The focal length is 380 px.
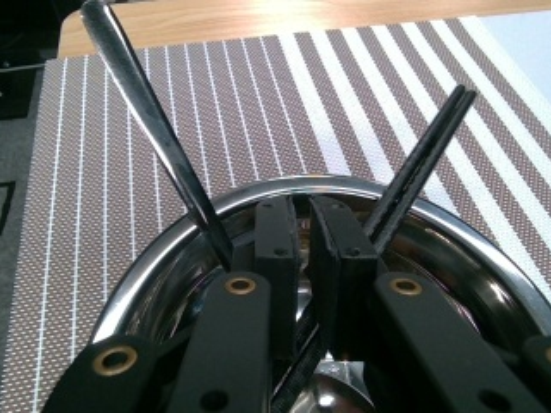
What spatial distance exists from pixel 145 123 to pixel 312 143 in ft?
0.365

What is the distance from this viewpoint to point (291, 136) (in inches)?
8.29

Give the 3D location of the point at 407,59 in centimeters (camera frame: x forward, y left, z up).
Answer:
(25.0, -8.8, 9.8)

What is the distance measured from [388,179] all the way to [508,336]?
0.111 m

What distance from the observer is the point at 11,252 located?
0.867 metres

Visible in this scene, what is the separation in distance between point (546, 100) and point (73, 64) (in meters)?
0.299

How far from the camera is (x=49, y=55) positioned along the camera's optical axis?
1.206 m

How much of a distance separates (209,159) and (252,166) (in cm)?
2.4

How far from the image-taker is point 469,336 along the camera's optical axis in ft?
0.193

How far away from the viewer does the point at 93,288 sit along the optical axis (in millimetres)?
161

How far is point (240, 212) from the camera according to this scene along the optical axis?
0.108 metres

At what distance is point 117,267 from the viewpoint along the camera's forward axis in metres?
0.167

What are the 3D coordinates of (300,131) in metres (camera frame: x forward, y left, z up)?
(0.213, -0.014, 0.043)

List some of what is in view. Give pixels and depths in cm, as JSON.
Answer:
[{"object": "bowl", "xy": [138, 279], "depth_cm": 10.0}, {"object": "metal utensil handle", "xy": [152, 121], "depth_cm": 11.6}]

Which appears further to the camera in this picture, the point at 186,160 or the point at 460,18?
the point at 460,18

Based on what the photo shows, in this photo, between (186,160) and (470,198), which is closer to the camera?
(186,160)

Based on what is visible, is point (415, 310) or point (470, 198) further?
point (470, 198)

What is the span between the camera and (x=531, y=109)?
23.0cm
